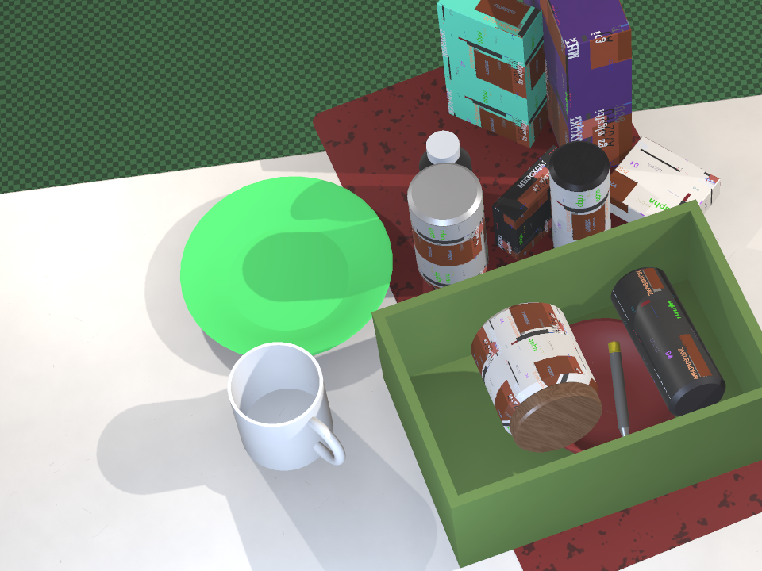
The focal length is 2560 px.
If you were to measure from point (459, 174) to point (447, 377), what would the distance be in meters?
0.184

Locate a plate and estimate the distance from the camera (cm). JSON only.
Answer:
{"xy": [286, 266], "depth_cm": 236.3}

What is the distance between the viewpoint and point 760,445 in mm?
2199

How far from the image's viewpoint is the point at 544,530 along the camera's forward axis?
7.198 feet

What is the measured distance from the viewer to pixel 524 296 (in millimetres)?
2245

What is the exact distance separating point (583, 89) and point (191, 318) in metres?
0.416

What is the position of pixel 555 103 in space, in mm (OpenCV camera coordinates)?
(160, -168, 2354)

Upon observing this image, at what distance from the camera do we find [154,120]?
3605 mm

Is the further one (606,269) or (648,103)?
(648,103)

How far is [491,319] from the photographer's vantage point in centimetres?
218.3

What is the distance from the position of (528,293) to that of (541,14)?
0.251m

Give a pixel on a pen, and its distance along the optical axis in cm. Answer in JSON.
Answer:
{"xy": [619, 388], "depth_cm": 221.4}

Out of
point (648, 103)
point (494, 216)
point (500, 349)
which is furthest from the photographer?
point (648, 103)

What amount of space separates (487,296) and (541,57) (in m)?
0.247

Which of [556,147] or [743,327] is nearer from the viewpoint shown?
[743,327]

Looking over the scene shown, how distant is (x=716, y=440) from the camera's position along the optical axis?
2161 millimetres

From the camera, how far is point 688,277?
7.599 feet

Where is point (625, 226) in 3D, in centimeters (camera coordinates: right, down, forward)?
(21.2, -5.1, 221.7)

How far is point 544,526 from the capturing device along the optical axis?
2.185 metres
